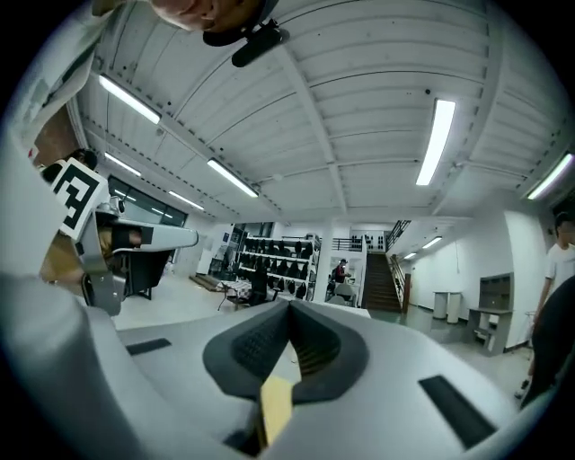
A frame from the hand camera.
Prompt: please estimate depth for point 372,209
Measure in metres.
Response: ~2.859 metres

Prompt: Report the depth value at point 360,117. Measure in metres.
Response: ~1.211 metres

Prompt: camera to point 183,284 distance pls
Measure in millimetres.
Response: ~3451 millimetres

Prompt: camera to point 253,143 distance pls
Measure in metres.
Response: ~1.920 metres

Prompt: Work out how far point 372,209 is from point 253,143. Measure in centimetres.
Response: ~282.5 centimetres

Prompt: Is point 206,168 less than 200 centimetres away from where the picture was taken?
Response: no

